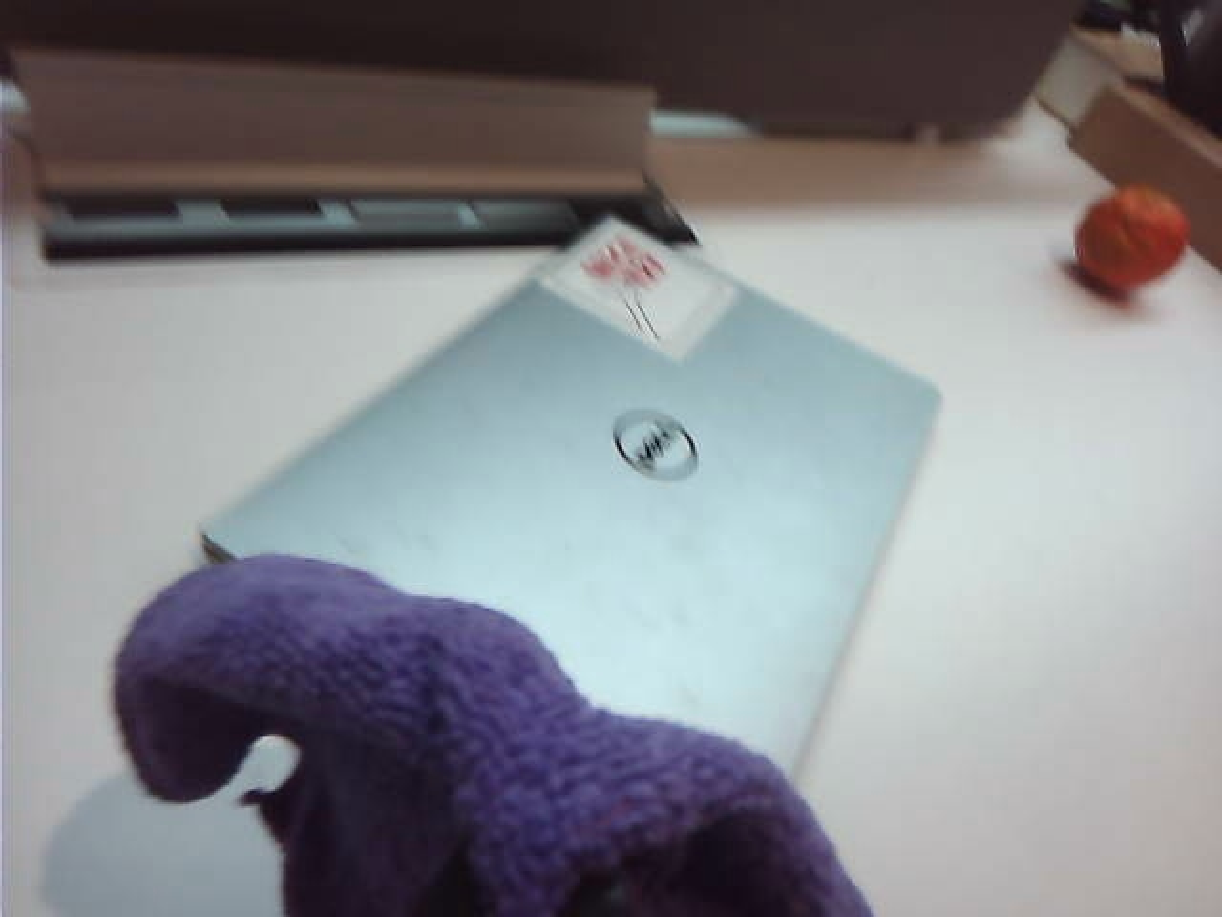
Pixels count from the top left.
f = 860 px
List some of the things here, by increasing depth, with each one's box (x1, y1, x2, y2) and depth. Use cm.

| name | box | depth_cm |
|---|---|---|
| silver laptop | [204, 252, 939, 772] | 37.9 |
| cardboard box | [15, 48, 655, 193] | 46.9 |
| orange round fruit | [1075, 185, 1190, 290] | 64.9 |
| black monitor | [0, 0, 1081, 134] | 67.9 |
| cardboard box | [1069, 86, 1222, 269] | 84.6 |
| cardboard box | [1035, 27, 1163, 126] | 90.6 |

